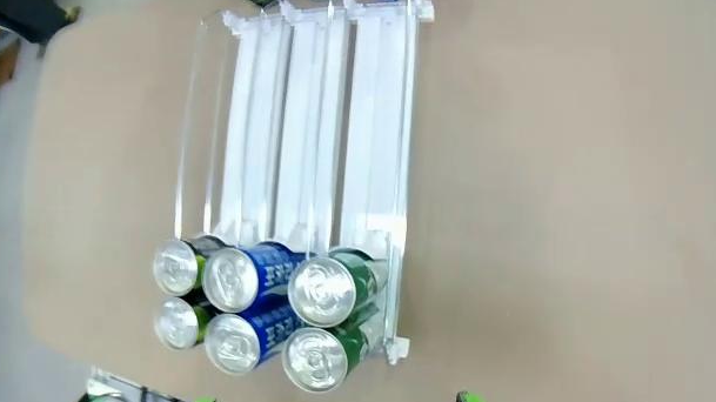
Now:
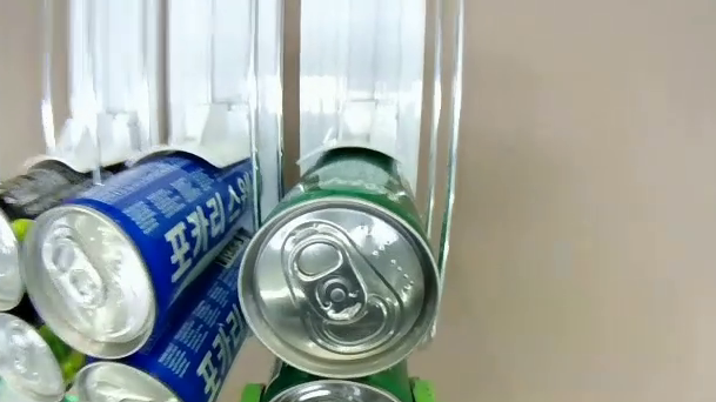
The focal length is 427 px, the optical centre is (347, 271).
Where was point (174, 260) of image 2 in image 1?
[267, 277]
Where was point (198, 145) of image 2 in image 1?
[286, 242]
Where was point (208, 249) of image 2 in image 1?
[282, 283]
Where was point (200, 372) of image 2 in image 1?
[267, 330]
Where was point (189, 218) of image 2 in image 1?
[276, 266]
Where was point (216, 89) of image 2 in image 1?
[300, 218]
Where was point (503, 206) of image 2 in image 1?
[449, 293]
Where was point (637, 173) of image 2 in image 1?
[542, 274]
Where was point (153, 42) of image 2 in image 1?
[270, 188]
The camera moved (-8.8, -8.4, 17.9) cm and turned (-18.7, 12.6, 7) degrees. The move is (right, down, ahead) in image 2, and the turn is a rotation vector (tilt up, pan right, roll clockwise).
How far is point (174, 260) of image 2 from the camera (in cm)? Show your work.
In image 1: (267, 277)
Lens distortion: too large to triangulate
Depth ≈ 12.6 cm
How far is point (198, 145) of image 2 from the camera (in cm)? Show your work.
In image 1: (286, 242)
Lens distortion: too large to triangulate
Depth ≈ 17.1 cm
